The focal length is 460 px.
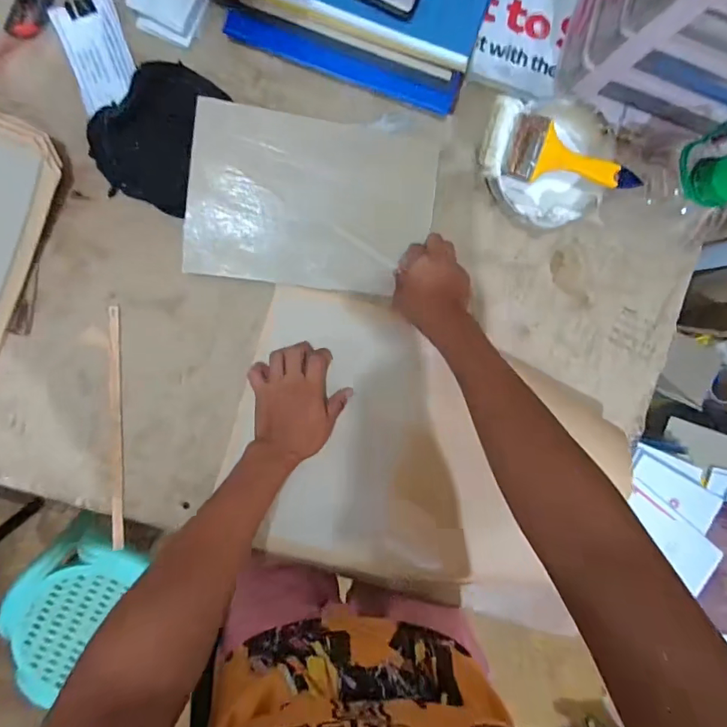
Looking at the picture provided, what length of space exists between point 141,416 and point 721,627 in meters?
1.34

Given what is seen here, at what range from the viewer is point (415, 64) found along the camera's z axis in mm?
508

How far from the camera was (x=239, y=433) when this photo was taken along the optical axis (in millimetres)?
588

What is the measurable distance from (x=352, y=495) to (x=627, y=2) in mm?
639

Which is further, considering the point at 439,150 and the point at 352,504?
the point at 352,504

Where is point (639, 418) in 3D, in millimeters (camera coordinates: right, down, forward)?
(380, 70, 640)

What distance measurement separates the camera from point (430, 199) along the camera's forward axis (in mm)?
563

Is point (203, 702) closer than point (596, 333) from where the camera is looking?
Yes

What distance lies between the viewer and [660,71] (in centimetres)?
46.1

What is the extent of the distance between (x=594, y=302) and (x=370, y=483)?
15.11 inches

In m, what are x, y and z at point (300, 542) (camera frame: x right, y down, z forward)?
(-0.078, 0.216, 0.608)

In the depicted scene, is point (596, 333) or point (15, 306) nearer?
point (15, 306)

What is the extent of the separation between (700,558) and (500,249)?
719mm

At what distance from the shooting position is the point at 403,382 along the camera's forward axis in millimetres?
601

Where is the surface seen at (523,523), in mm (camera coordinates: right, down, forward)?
(131, 126, 393)

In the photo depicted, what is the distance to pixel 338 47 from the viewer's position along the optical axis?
50.4 cm

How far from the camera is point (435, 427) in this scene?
23.70 inches

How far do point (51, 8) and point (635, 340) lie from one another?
0.83 m

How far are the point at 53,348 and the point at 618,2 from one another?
2.484 feet

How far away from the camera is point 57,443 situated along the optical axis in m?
0.58

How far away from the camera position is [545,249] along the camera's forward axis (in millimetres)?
597
